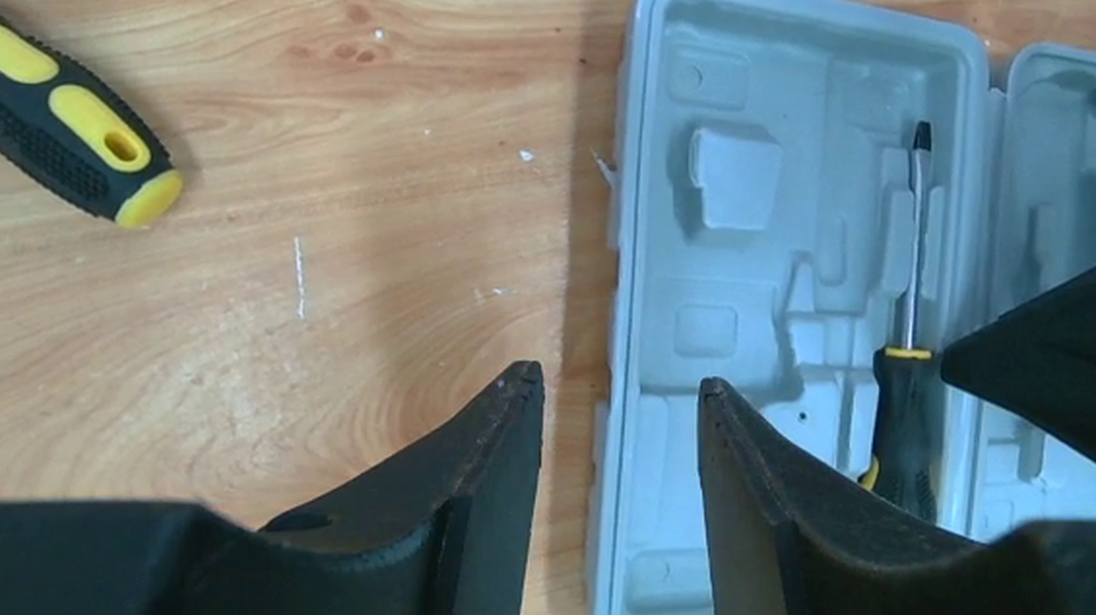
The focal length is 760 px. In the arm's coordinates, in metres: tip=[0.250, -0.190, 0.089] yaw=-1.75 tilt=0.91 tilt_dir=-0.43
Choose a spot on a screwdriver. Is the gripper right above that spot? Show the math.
Screwdriver: pixel (895, 476)
Spot straight below the gripper: (537, 355)
Gap right in the image ≈ 0.111 m
Gap up in the image ≈ -0.037 m
Image right, in the arm's axes = (cos(yaw), sin(yaw)) = (cos(-1.75), sin(-1.75)) = (-0.178, -0.984)
Image up, in the arm's axes = (-sin(yaw), cos(yaw)) = (0.984, -0.178)
Move = gap right × image right + gap up × image up = 0.111 × (-0.178, -0.984) + (-0.037) × (0.984, -0.178) = (-0.056, -0.103) m
Goal = tip + move = (0.250, -0.190) + (-0.056, -0.103) = (0.194, -0.293) m
Distance to move = √((-0.056)² + (-0.103)²) = 0.117 m
Lined up (within 0.02 m)? 0.117 ≥ 0.02, so no
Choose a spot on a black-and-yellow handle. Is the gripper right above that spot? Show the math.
Black-and-yellow handle: pixel (59, 123)
Spot straight below the gripper: (537, 355)
Gap right in the image ≈ -0.112 m
Gap up in the image ≈ 0.053 m
Image right, in the arm's axes = (cos(yaw), sin(yaw)) = (cos(-1.75), sin(-1.75)) = (-0.178, -0.984)
Image up, in the arm's axes = (-sin(yaw), cos(yaw)) = (0.984, -0.178)
Move = gap right × image right + gap up × image up = -0.112 × (-0.178, -0.984) + 0.053 × (0.984, -0.178) = (0.072, 0.101) m
Goal = tip + move = (0.250, -0.190) + (0.072, 0.101) = (0.322, -0.089) m
Distance to move = √(0.072² + 0.101²) = 0.124 m
Lined up (within 0.02 m)? 0.124 ≥ 0.02, so no
